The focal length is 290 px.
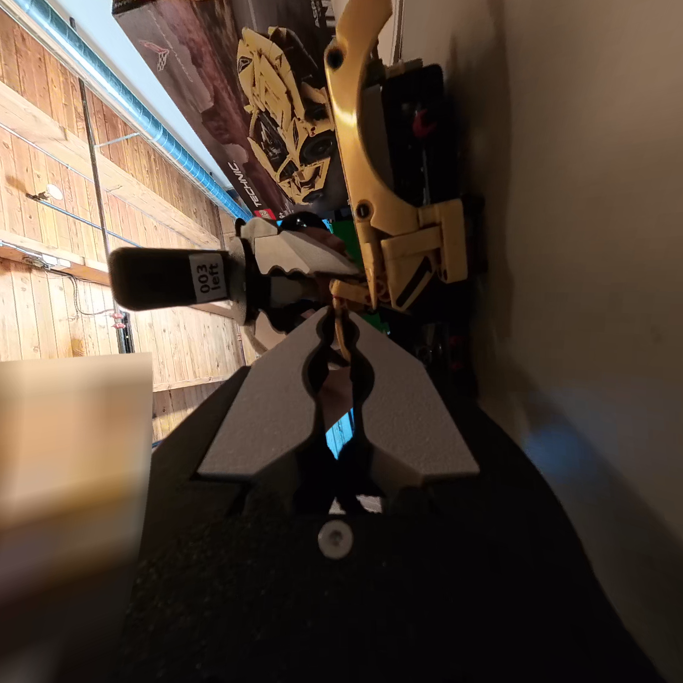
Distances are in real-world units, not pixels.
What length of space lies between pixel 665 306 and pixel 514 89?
69 mm

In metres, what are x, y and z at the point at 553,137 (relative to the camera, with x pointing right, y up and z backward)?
(0.049, 0.048, -0.067)

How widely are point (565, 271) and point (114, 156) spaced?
198.79 inches

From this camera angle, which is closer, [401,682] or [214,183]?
[401,682]

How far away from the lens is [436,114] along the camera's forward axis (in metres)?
0.109

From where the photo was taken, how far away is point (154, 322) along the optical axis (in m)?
3.722

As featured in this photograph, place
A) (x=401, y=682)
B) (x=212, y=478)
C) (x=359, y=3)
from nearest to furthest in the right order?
1. (x=401, y=682)
2. (x=212, y=478)
3. (x=359, y=3)

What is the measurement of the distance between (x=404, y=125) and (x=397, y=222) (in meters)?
0.041

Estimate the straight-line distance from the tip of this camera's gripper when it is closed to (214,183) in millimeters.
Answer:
5097

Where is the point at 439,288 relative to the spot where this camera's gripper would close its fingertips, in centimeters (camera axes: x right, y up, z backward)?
(4.5, 0.9, 2.2)

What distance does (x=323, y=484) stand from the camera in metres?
0.095

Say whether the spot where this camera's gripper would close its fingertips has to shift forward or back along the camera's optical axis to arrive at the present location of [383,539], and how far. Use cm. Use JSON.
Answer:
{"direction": "back", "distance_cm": 10.3}

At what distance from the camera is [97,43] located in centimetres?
304.2

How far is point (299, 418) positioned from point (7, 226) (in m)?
3.636

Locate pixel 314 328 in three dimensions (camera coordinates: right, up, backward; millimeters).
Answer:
(-11, 5, -115)

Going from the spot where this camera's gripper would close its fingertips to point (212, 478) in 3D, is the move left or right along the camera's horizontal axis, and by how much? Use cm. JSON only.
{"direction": "left", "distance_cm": 2.8}

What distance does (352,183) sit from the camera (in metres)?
0.109

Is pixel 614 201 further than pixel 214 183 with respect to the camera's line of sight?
No

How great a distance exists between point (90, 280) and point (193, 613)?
3916 mm

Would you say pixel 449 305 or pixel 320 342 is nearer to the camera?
pixel 320 342

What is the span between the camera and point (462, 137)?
0.373ft

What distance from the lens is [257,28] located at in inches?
13.48

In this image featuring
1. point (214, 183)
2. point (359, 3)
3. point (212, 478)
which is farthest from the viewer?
point (214, 183)

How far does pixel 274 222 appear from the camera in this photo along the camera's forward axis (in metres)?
0.191

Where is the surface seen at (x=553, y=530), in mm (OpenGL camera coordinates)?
(40, -36, -54)

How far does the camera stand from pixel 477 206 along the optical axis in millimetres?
110
